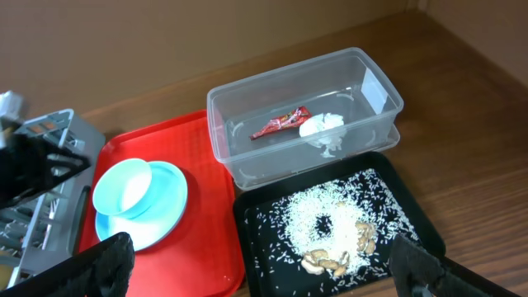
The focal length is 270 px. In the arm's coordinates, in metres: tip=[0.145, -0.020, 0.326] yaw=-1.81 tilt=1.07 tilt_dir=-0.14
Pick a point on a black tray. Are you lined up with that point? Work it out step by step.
Black tray: pixel (289, 277)
Where the gripper would land if lowered straight down: below the picture
Error right in the picture ~ -0.019 m
Error up in the picture ~ 0.053 m
Picture right, in the arm's axes = (cos(yaw), sin(yaw)) = (cos(-1.81), sin(-1.81)) = (-0.237, -0.972)
Picture up, in the arm's axes = (-sin(yaw), cos(yaw)) = (0.972, -0.237)
Move = error right * picture right + error up * picture up = -0.019 * (-0.237, -0.972) + 0.053 * (0.972, -0.237) = (0.056, 0.006) m
Goal = tip + move = (0.145, -0.020) + (0.056, 0.006) = (0.201, -0.014) m
Distance to move = sqrt(0.056**2 + 0.006**2) = 0.056 m
Lined up (within 0.02 m)? 0.056 >= 0.02, so no
